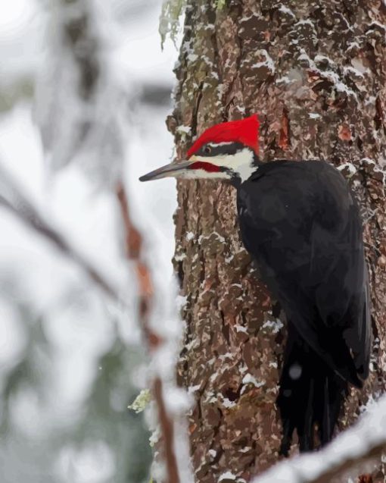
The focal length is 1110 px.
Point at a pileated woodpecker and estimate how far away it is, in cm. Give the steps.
Position in the image: (297, 268)
Edges: (249, 117), (331, 438)
Span in pixels = sqrt((331 - 249)^2 + (438 - 117)^2) = 331 px
Actual span ≈ 37.0 cm
Depth = focal length * actual span / span in pixels = 1110 * 37.0 / 331 = 124.1 cm
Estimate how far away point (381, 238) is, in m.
1.344
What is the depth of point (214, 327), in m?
1.292
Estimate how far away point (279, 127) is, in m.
1.347
